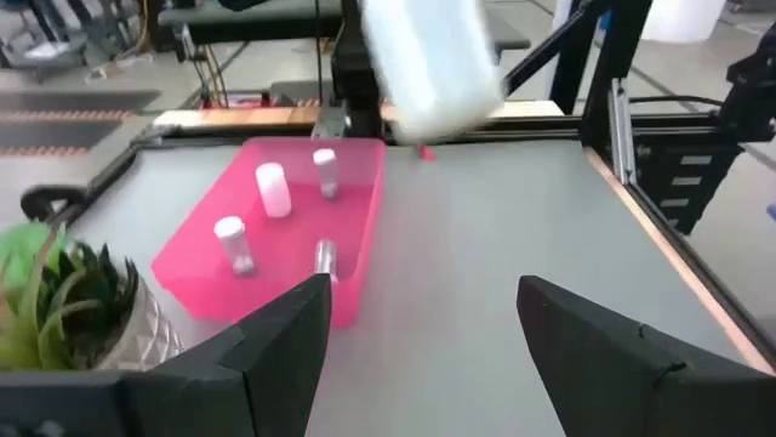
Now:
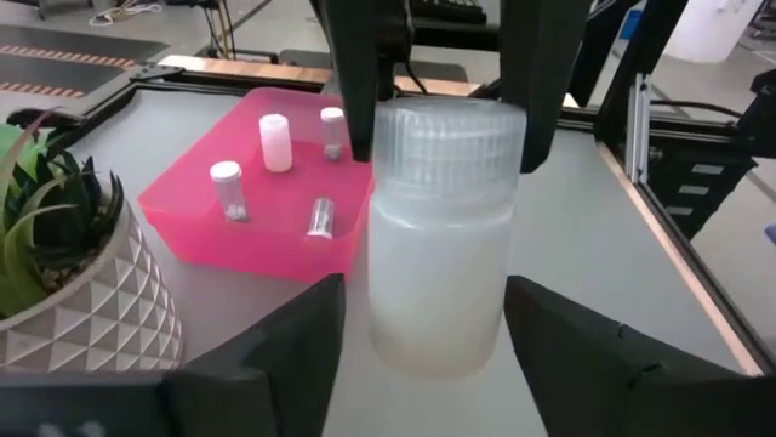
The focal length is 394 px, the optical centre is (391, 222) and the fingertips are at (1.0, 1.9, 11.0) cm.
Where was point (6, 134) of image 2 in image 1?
[30, 235]
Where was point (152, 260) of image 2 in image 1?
[169, 327]
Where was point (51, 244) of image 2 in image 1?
[78, 329]
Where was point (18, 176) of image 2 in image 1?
[45, 275]
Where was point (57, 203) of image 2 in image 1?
[81, 297]
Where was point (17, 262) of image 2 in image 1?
[50, 355]
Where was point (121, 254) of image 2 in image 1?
[142, 331]
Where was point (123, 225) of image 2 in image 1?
[140, 302]
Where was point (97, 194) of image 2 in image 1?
[115, 278]
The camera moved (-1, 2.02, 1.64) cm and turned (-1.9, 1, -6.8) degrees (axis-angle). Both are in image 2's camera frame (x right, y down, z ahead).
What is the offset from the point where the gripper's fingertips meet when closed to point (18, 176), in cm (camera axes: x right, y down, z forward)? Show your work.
Match in image 1: (45, 275)
Lens distortion: small
With the camera's turn undone = (45, 275) rotated by (1.9, -1, 6.8) degrees = (30, 220)
Disparity in y = 220 - 176 = 44 px
Pixels from centre = 220 - 222 = -2 px
Depth = (focal length * move down - pixels from centre * move ahead) / disparity = (394 * 2.02 - (-2) * 1.64) / 44 = (795.88 - (-3.28)) / 44 = 799.16 / 44 = 18.2 cm
Right of the camera ~ -17.4 cm
Down from the camera ~ -2.1 cm
Offset = (right, down, depth) - fingertips = (-17.4, -2.1, 18.2) - (1.0, 1.9, 11.0) = (-18.4, -4.0, 7.2) cm
Between the fingers? no
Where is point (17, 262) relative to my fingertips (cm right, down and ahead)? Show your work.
Match in image 1: (50, 355)
Lens distortion: small
With the camera's turn undone = (50, 355) rotated by (1.9, -1, 6.8) degrees = (28, 301)
Disparity in y = 301 - 262 = 39 px
Pixels from centre = 301 - 222 = 79 px
Depth = (focal length * move down - pixels from centre * move ahead) / disparity = (394 * 2.02 - 79 * 1.64) / 39 = (795.88 - 129.56) / 39 = 666.32 / 39 = 17.1 cm
Right of the camera ~ -16.4 cm
Down from the camera ~ 1.8 cm
Offset = (right, down, depth) - fingertips = (-16.4, 1.8, 17.1) - (1.0, 1.9, 11.0) = (-17.4, -0.1, 6.1) cm
Between the fingers? no
